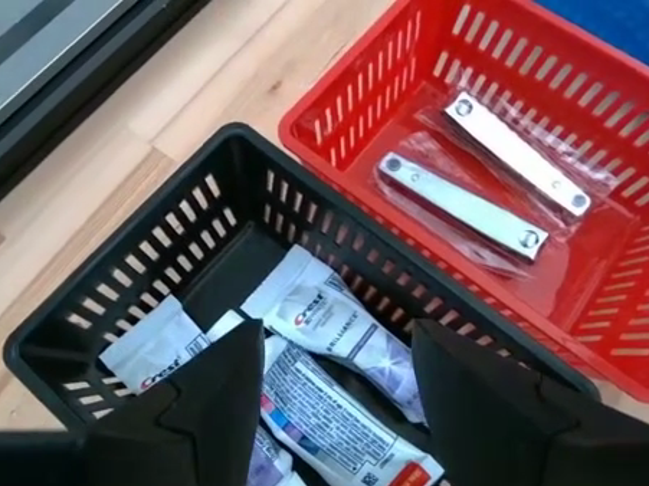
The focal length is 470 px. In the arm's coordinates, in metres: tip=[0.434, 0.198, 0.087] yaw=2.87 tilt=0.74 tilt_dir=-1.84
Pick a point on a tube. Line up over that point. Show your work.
Tube: pixel (310, 309)
Going straight down, the gripper lands at: (326, 386)
Offset right in the image ≈ -0.006 m
Offset up in the image ≈ 0.028 m
Image right, in the arm's axes = (cos(yaw), sin(yaw)) = (cos(2.87), sin(2.87)) = (-0.963, 0.268)
Image up, in the arm's axes = (-sin(yaw), cos(yaw)) = (-0.268, -0.963)
Move = offset right × image right + offset up × image up = -0.006 × (-0.963, 0.268) + 0.028 × (-0.268, -0.963) = (-0.002, -0.029) m
Target = tip + move = (0.434, 0.198) + (-0.002, -0.029) = (0.432, 0.169) m
Distance to move = √((-0.002)² + (-0.029)²) = 0.029 m
Lined up to begin with (within 0.02 m)? 0.029 ≥ 0.02, so no
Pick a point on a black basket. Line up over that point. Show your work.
Black basket: pixel (242, 206)
Going straight down, the gripper lands at: (326, 386)
Offset right in the image ≈ -0.034 m
Offset up in the image ≈ 0.074 m
Image right, in the arm's axes = (cos(yaw), sin(yaw)) = (cos(2.87), sin(2.87)) = (-0.963, 0.268)
Image up, in the arm's axes = (-sin(yaw), cos(yaw)) = (-0.268, -0.963)
Move = offset right × image right + offset up × image up = -0.034 × (-0.963, 0.268) + 0.074 × (-0.268, -0.963) = (0.013, -0.080) m
Target = tip + move = (0.434, 0.198) + (0.013, -0.080) = (0.447, 0.118) m
Distance to move = √(0.013² + (-0.080)²) = 0.081 m
Lined up to begin with (within 0.02 m)? 0.081 ≥ 0.02, so no
